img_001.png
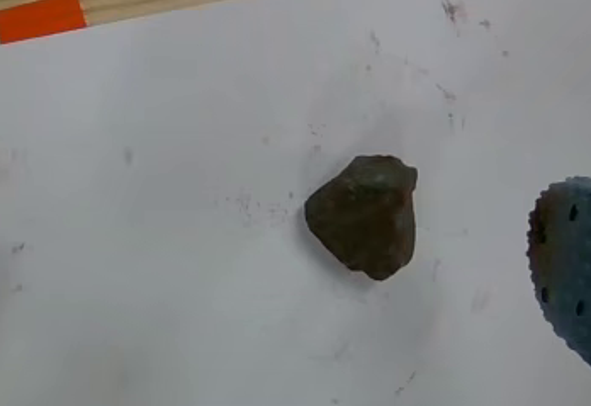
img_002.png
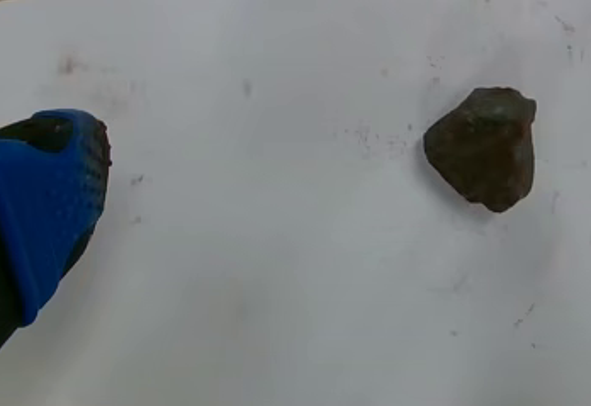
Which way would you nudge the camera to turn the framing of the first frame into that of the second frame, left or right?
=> left
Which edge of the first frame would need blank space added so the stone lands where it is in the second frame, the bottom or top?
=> bottom
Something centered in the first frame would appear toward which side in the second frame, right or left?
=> right
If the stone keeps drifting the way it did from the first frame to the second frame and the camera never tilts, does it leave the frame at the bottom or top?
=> top
